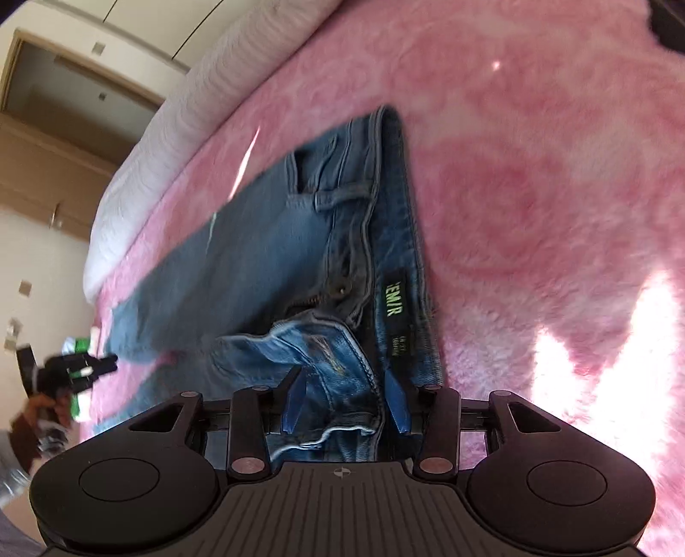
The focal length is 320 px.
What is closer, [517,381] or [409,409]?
[409,409]

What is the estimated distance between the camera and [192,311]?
1.203 ft

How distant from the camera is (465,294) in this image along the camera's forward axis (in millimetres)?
154

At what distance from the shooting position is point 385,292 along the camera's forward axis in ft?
0.609

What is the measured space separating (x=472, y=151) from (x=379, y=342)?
5.20 inches

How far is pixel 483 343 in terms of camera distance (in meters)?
0.140

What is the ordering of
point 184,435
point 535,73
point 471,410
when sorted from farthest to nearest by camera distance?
point 535,73, point 471,410, point 184,435

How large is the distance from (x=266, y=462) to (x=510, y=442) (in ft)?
0.175

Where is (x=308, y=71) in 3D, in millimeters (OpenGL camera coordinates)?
(-46, 316, -362)

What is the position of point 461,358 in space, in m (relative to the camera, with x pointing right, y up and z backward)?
(0.057, -0.028, -0.145)

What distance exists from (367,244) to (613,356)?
15.7cm

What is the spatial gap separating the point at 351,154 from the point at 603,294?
209 millimetres

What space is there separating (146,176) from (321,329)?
0.714 meters

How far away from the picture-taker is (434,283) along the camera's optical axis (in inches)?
6.67

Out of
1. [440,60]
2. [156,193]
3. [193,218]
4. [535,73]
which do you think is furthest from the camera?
[156,193]

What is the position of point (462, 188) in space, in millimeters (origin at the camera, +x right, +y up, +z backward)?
(72, 66, -174)

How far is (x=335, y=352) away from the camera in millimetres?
171

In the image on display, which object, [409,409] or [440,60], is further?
[440,60]

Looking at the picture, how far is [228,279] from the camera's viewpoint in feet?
1.048

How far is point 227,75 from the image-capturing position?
0.445 meters

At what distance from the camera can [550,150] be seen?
13.9 cm

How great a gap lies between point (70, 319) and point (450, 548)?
231.3cm

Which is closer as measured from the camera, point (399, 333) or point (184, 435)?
point (184, 435)
